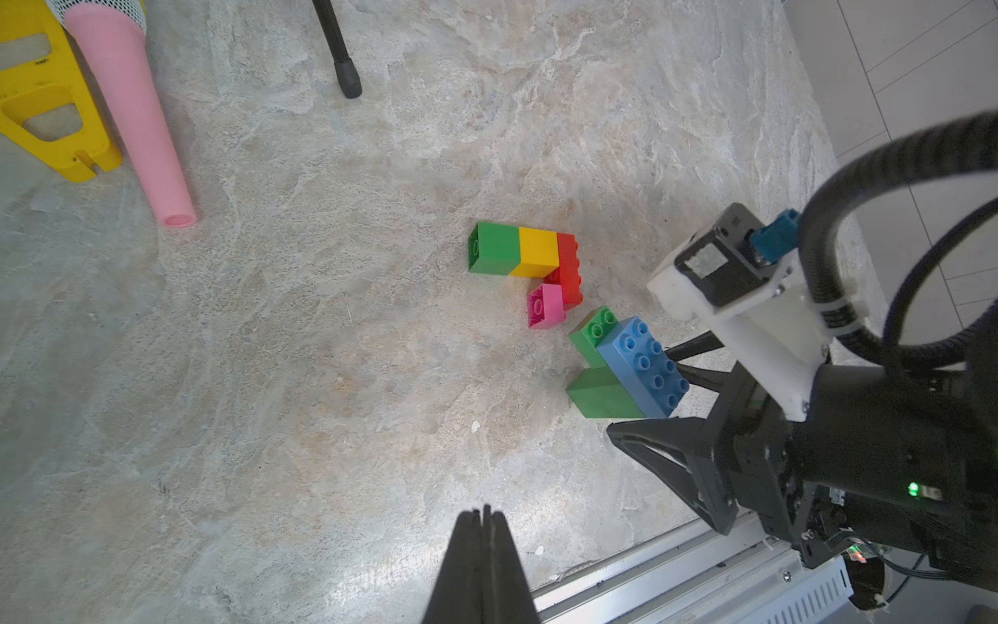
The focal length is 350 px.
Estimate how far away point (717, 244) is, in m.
0.157
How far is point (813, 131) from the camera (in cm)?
55.3
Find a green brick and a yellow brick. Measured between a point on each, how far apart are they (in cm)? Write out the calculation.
Green brick: pixel (494, 241), depth ~ 29.4 cm
Yellow brick: pixel (538, 241), depth ~ 30.9 cm
Gap in the image plane ~ 4.0 cm
Depth gap = 30.9 - 29.4 = 1.5 cm
Straight-line distance = sqrt(gap in the image plane**2 + depth gap**2) = sqrt(4.0**2 + 1.5**2) = 4.3 cm
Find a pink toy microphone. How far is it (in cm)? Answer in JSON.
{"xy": [105, 24], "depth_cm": 22.7}
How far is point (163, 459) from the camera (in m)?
0.218
